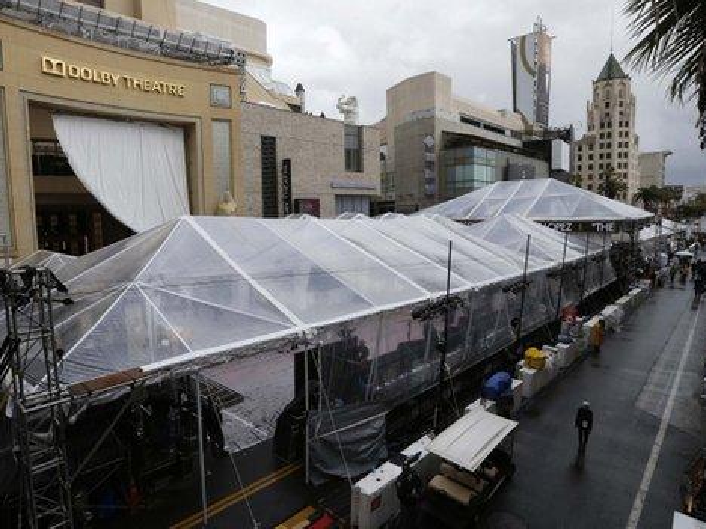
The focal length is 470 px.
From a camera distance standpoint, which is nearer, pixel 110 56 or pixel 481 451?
pixel 481 451

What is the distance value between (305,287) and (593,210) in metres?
29.8

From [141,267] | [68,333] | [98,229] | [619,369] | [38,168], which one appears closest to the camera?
[68,333]

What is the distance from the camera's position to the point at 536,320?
63.3 ft

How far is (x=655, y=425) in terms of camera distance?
12.9 m

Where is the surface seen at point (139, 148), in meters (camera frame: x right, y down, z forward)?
(-11.69, -6.35, 25.26)

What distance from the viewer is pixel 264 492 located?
31.5 feet

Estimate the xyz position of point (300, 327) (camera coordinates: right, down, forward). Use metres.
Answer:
(-1.07, 1.29, 9.61)

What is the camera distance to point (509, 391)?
1237cm

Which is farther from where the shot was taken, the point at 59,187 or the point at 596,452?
the point at 59,187

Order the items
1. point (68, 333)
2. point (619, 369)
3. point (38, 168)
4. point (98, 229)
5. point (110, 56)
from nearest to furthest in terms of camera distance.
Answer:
point (68, 333) → point (619, 369) → point (110, 56) → point (38, 168) → point (98, 229)

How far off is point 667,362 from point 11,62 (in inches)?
1141

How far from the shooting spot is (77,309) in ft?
29.8

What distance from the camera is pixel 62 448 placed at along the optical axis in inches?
266

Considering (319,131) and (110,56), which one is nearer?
(110,56)

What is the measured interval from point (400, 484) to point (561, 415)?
6.87 metres

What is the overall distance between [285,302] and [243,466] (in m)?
3.83

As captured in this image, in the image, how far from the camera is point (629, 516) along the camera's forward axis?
30.3 ft

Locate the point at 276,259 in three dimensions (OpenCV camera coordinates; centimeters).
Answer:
(-199, -12, 1218)

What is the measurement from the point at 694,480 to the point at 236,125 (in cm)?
2647

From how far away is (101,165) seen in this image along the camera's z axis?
23.8 meters

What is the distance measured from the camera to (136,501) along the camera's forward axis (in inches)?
349

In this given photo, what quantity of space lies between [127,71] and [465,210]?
90.0 ft
